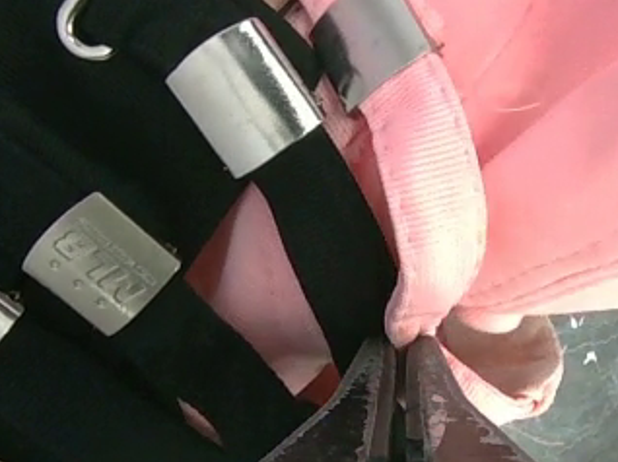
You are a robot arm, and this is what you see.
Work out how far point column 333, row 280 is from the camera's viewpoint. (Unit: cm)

It's roughly 14.2 cm from the lens.

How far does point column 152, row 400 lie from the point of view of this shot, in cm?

The depth is 14.7 cm.

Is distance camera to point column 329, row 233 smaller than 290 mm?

yes

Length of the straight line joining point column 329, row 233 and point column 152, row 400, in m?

Just about 0.046 m.

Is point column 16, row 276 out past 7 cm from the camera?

yes

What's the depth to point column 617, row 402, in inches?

Point column 617, row 402 sits about 17.2 in away.

